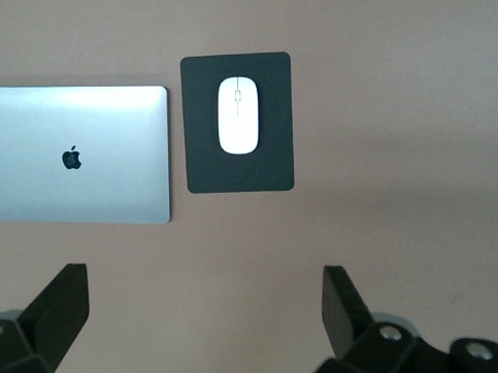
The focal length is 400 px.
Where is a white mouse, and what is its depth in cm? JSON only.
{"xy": [237, 94], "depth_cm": 58.3}
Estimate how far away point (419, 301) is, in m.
0.624
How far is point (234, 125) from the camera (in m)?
0.589
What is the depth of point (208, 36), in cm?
59.5
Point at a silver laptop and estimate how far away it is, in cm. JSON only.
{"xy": [67, 154], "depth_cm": 61.6}
